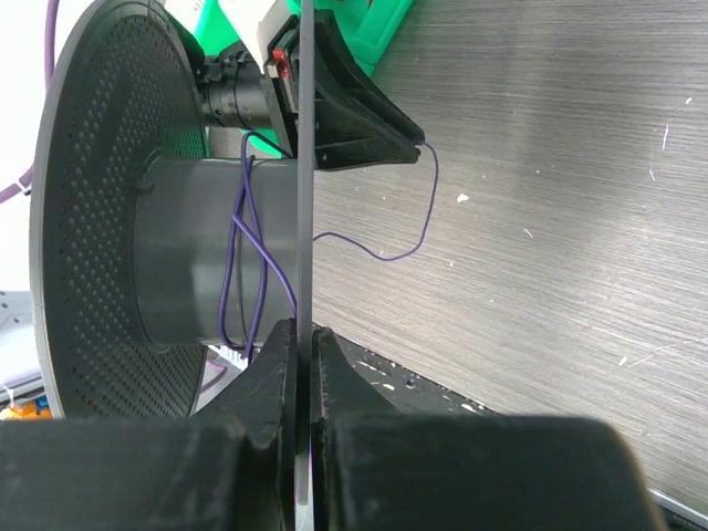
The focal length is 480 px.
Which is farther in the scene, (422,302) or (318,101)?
(422,302)

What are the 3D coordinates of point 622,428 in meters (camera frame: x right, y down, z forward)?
(0.220, 0.135, 0.407)

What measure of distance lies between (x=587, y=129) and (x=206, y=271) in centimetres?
32.6

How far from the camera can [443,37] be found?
0.421 meters

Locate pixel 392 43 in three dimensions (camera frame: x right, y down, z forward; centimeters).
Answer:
(3.4, -20.6, 44.9)

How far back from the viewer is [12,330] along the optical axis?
1.402 ft

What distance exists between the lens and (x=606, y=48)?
35.6cm

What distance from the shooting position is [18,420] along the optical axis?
3.3cm

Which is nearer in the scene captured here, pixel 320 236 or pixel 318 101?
pixel 318 101

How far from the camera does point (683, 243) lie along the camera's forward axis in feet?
1.166

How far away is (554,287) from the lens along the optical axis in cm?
41.4

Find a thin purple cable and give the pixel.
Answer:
(250, 232)

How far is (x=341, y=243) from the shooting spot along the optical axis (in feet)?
1.768

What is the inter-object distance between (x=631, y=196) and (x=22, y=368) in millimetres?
963

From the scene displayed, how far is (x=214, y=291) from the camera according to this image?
16.5 cm

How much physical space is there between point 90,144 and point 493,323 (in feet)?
1.290

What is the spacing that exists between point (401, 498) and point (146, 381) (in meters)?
0.151

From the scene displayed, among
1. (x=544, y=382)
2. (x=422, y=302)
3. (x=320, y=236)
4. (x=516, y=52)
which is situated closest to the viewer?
(x=516, y=52)
